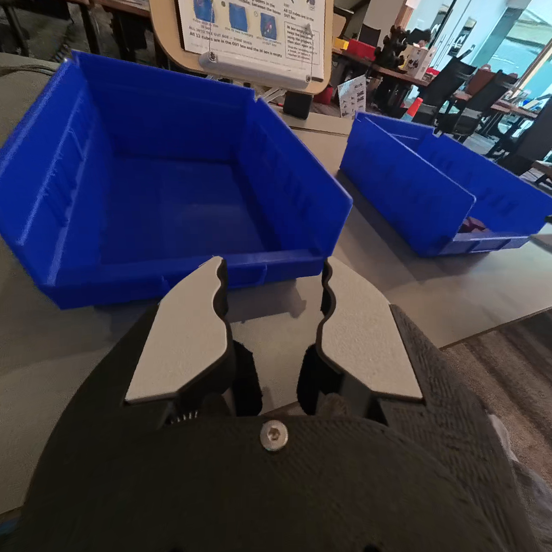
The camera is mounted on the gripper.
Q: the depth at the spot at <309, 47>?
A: I'd estimate 45.4 cm.
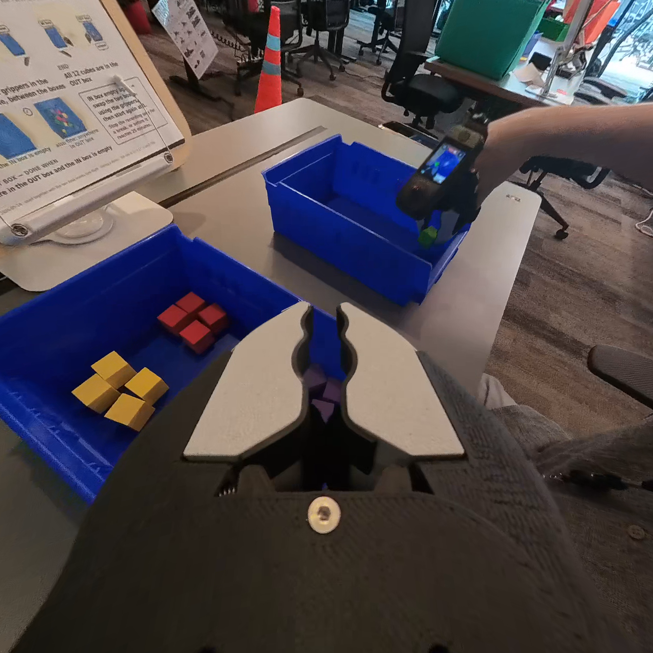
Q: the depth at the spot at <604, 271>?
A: I'd estimate 177.0 cm.
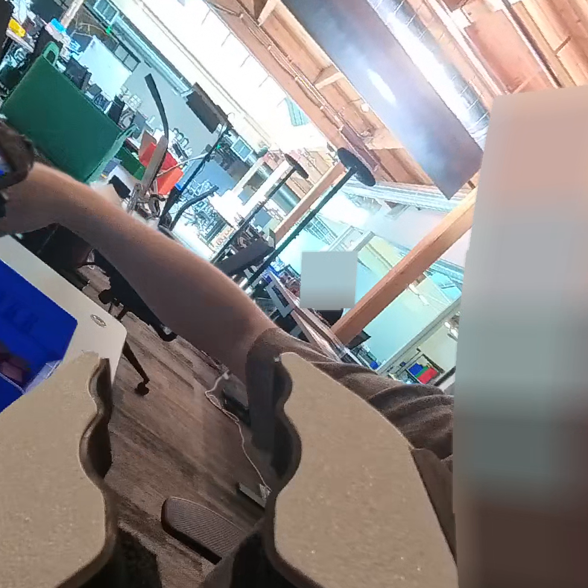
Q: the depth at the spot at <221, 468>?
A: I'd estimate 251.8 cm.
